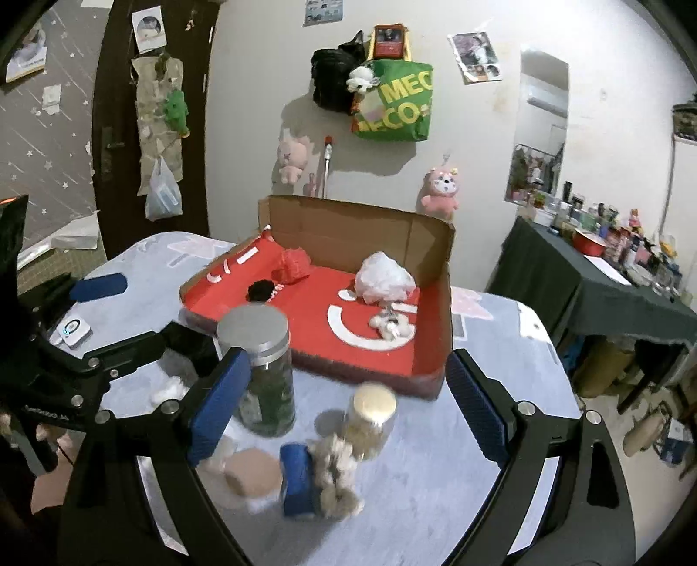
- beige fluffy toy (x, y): (336, 475)
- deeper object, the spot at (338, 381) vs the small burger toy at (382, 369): not visible
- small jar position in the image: (370, 418)
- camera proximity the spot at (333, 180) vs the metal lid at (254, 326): the metal lid at (254, 326)
